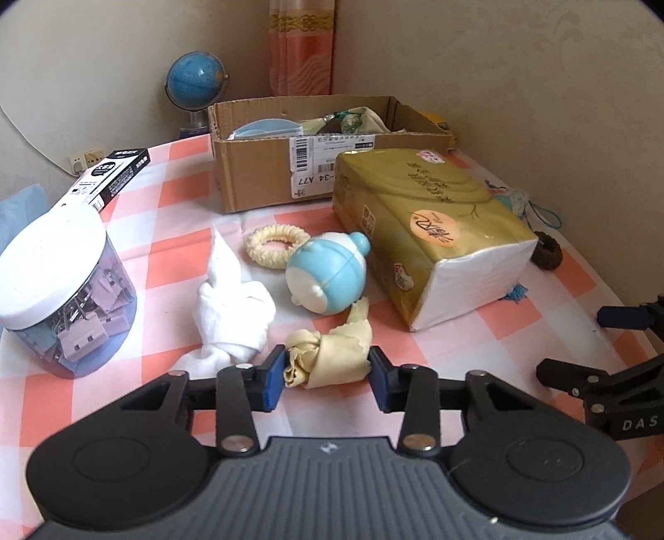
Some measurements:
Question: If the camera were level and pointing due south, would the globe at pixel (198, 81) be toward the west or east?
Answer: east

Question: To stop the gold tissue pack at pixel (432, 233) from being pushed sideways into the globe at pixel (198, 81), which side of the gold tissue pack at pixel (432, 233) should a stopper go on, right or left, as the camera sees it?
Answer: left

Question: Pulling the gold tissue pack at pixel (432, 233) toward the side edge of the photo it's farthest from: right or left?
Answer: left

